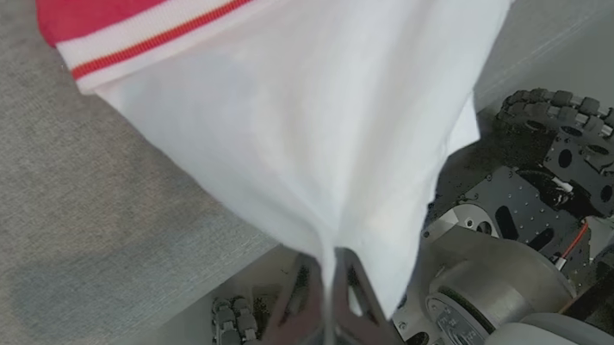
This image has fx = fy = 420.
pixel 554,197 distance from lens: 54.1 centimetres
pixel 479,323 depth from viewpoint: 37.7 centimetres
pixel 381,21 depth estimate: 14.0 centimetres
sensor-to-pixel 189,39 distance: 15.0 centimetres
measured depth of pixel 381,116: 13.1 centimetres
depth reading for pixel 102,23: 15.0 centimetres
straight-line distance pixel 381,21 to pixel 381,116: 3.2 centimetres
